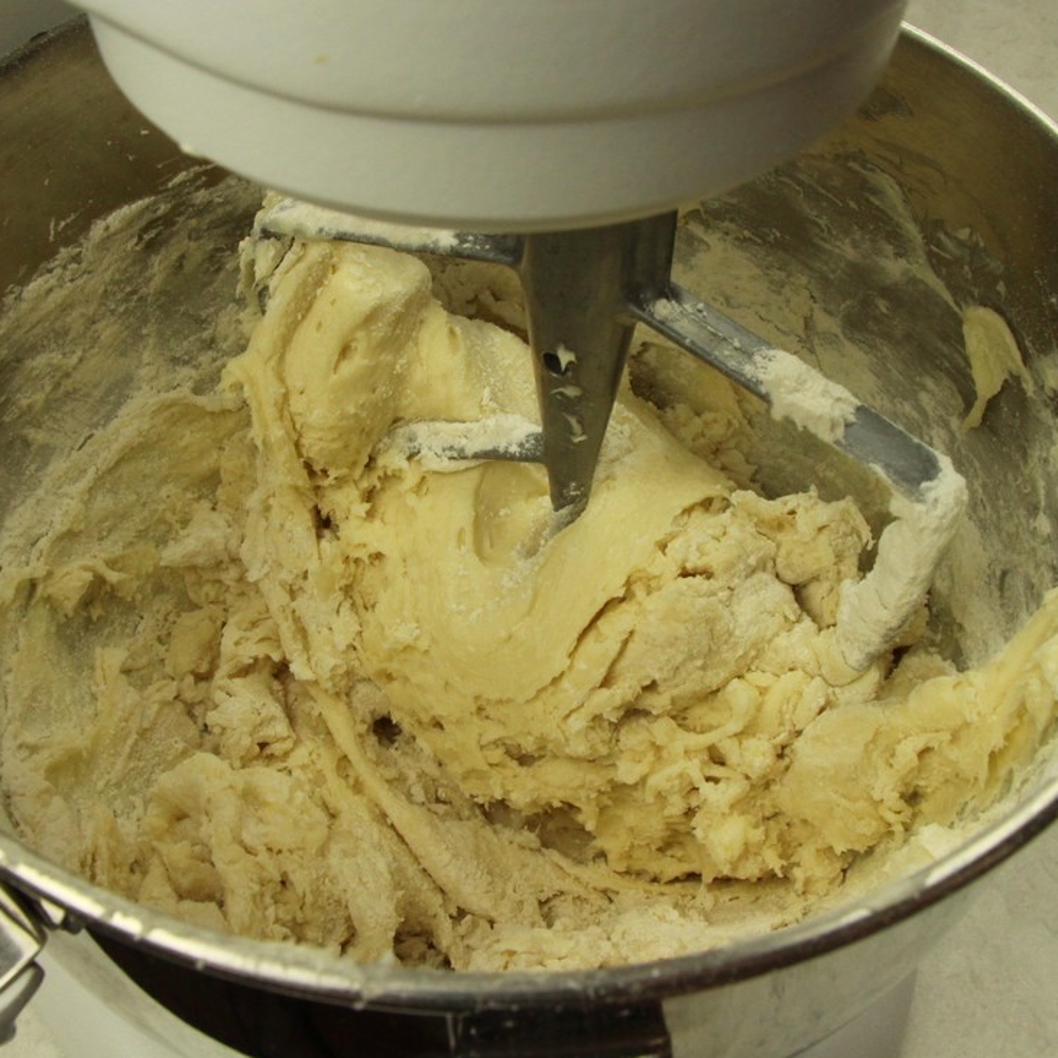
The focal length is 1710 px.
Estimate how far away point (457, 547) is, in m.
0.31
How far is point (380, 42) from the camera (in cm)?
15.7
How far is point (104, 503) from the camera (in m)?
0.33
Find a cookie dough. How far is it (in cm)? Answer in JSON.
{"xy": [470, 658], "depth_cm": 30.3}
